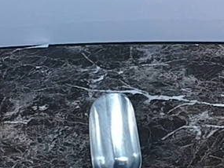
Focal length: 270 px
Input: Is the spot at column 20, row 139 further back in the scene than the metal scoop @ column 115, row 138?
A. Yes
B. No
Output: A
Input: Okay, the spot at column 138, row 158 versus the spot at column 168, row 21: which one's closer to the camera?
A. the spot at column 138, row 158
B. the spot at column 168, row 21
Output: A
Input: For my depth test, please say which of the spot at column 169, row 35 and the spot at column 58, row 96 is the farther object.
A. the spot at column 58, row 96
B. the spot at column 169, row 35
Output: B
